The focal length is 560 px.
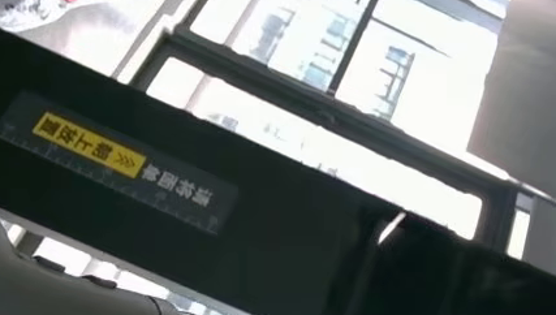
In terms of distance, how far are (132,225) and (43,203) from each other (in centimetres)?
6.7

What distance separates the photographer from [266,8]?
3371mm

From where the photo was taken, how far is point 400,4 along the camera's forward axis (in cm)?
357.0

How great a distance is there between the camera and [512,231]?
3056mm

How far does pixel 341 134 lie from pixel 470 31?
4.081 ft

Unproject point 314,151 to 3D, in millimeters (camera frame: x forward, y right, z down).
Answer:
(3027, 203, -28)

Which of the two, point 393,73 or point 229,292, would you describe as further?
point 393,73

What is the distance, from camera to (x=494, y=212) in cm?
305.5

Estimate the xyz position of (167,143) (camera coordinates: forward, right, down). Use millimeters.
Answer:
(474, -89, -10)

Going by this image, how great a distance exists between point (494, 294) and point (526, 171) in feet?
9.934

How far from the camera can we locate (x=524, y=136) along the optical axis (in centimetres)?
330.5

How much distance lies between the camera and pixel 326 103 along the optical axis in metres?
3.057

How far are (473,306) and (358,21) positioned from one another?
315.2 cm

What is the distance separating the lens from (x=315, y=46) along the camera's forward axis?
3.326 metres

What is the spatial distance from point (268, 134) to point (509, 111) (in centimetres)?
151.8

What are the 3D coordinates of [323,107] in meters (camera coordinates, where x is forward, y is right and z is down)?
(3.059, 0.255, -0.268)

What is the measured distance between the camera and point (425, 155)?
3.074 metres

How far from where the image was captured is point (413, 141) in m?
3.073

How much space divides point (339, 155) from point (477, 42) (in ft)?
4.292

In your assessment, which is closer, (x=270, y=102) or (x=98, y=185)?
(x=98, y=185)

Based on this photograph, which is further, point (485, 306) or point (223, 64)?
point (223, 64)
